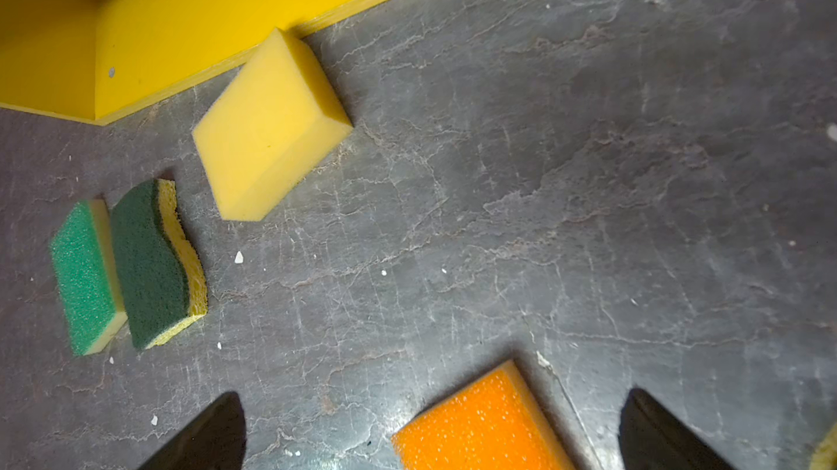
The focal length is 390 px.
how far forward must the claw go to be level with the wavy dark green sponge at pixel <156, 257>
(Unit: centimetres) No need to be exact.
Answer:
18 cm
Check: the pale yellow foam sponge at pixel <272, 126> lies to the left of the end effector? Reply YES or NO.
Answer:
YES
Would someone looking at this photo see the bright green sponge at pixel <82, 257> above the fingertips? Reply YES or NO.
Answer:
YES
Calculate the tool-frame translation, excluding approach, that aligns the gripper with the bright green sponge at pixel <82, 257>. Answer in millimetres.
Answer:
left: 312 mm, down: 116 mm
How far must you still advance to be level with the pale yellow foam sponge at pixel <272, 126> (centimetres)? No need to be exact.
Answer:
17 cm
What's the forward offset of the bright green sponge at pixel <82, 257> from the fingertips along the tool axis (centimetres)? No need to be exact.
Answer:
23 cm
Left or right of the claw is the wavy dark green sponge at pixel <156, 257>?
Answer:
left
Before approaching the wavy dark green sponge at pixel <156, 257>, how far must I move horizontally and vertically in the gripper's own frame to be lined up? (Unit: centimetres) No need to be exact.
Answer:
left: 20 cm, down: 8 cm
